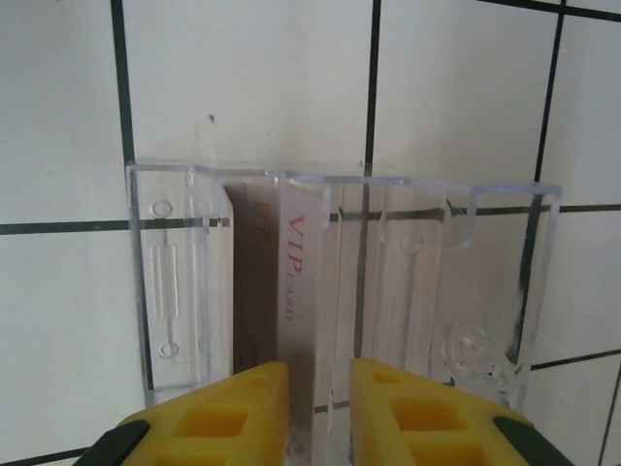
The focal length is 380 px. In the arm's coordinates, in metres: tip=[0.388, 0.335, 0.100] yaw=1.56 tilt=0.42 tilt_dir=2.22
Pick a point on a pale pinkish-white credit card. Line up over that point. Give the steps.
Pale pinkish-white credit card: at (300, 281)
Going straight down, the gripper lands at: (308, 363)
Error right in the picture ≈ 0.000 m
Error up in the picture ≈ 0.022 m
Picture right, in the arm's axes = (cos(yaw), sin(yaw)) = (cos(1.56), sin(1.56)) = (0.011, 1.000)
Picture up, in the arm's axes = (-sin(yaw), cos(yaw)) = (-1.000, 0.011)
Move = error right × picture right + error up × picture up = 0.000 × (0.011, 1.000) + 0.022 × (-1.000, 0.011) = (-0.022, 0.000) m
New position = tip + move = (0.388, 0.335) + (-0.022, 0.000) = (0.366, 0.335) m
Length of the move = √((-0.022)² + 0.000²) = 0.022 m
Already lined up (within 0.02 m)? 0.022 ≥ 0.02, so no
